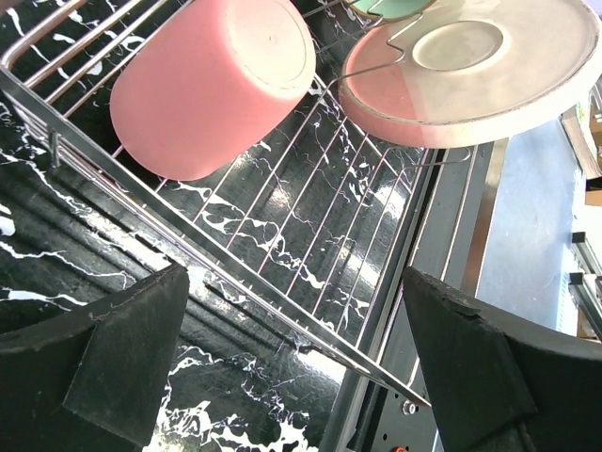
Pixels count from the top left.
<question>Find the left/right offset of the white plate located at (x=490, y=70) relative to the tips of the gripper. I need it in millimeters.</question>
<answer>right 144 millimeters</answer>
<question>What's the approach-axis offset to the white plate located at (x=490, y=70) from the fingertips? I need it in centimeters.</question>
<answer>19.0 centimeters</answer>
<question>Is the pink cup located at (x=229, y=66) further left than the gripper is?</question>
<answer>yes</answer>
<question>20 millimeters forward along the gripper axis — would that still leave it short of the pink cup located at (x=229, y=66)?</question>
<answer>yes</answer>
